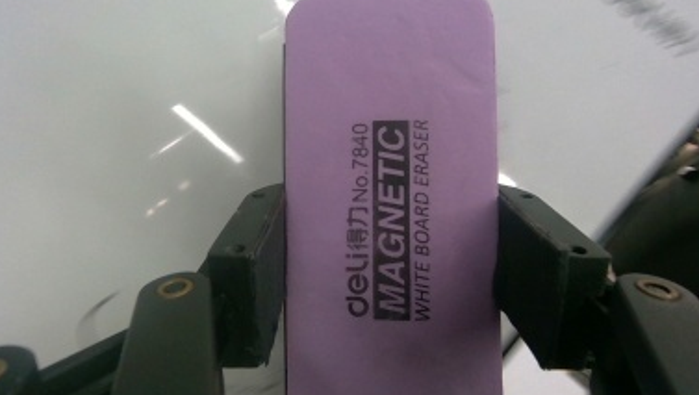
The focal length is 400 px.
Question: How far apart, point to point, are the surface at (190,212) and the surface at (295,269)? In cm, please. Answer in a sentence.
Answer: Measured point to point, the surface at (190,212) and the surface at (295,269) are 4.7 cm apart.

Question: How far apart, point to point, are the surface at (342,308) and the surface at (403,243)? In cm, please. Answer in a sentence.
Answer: Measured point to point, the surface at (342,308) and the surface at (403,243) are 2.1 cm apart.

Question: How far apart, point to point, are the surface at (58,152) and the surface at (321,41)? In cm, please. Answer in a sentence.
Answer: Measured point to point, the surface at (58,152) and the surface at (321,41) are 9.3 cm apart.

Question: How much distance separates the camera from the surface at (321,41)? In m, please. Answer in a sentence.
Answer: The surface at (321,41) is at a depth of 0.090 m.

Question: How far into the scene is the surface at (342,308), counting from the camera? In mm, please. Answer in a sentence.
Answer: From the viewpoint of this photo, the surface at (342,308) is 93 mm away.

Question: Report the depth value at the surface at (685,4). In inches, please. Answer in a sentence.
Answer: The surface at (685,4) appears at a camera distance of 4.6 in.

